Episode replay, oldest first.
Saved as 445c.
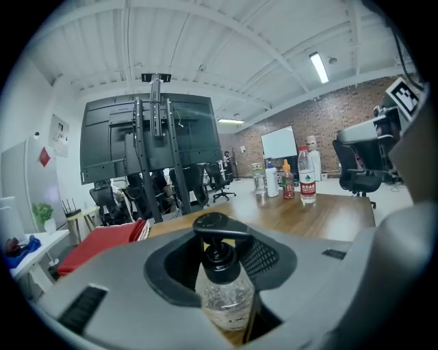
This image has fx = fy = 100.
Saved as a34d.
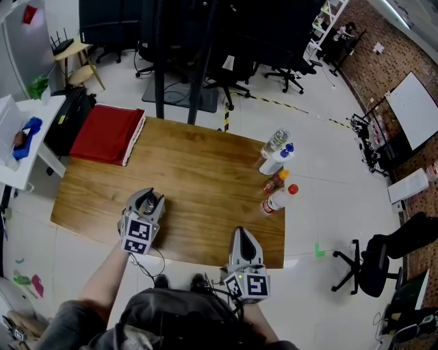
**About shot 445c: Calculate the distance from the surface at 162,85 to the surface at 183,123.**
1.89 metres

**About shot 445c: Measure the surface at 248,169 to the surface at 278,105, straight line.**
3.33 metres

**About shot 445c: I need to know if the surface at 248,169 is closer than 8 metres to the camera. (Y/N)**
Y

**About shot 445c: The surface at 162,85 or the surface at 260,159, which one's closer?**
the surface at 162,85

